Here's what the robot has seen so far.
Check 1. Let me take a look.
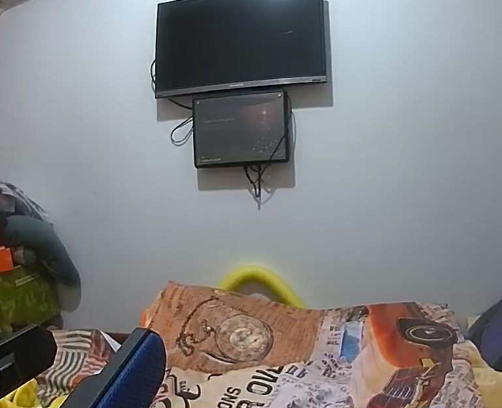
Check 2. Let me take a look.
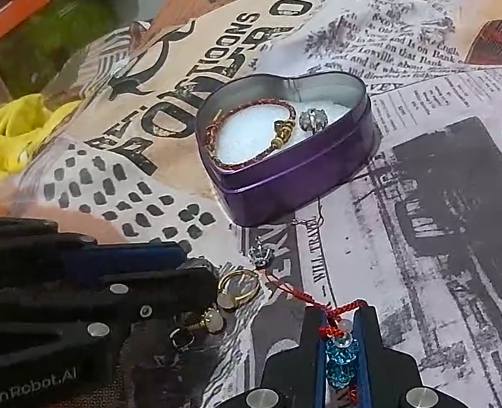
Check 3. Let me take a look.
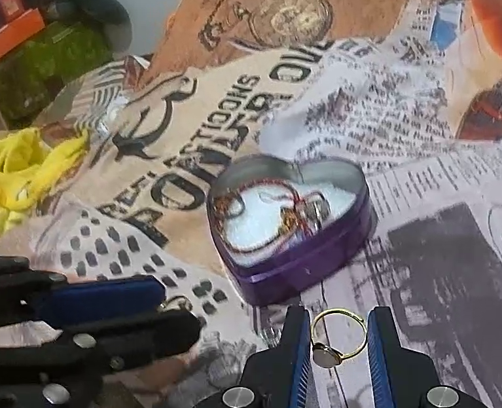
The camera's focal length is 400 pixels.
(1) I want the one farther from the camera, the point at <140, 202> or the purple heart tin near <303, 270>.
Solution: point at <140, 202>
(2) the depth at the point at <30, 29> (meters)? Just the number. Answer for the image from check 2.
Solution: 1.32
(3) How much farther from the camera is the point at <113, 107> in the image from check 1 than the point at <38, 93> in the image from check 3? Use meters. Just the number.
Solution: 0.32
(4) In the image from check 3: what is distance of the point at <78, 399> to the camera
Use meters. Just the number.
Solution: 0.09
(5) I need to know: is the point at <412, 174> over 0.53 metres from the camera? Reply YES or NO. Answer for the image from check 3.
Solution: NO.
